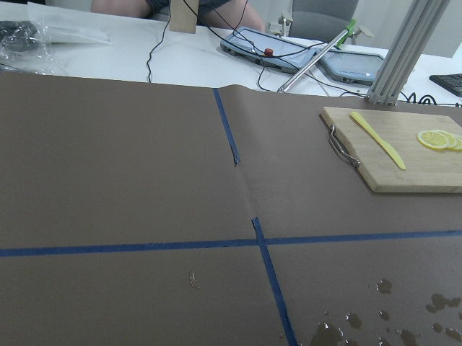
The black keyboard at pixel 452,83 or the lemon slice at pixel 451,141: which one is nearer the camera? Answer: the lemon slice
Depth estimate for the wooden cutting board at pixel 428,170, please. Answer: ~23.1 in
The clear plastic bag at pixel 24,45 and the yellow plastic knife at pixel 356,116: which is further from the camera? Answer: the clear plastic bag
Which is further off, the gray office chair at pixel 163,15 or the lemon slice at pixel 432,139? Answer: the gray office chair
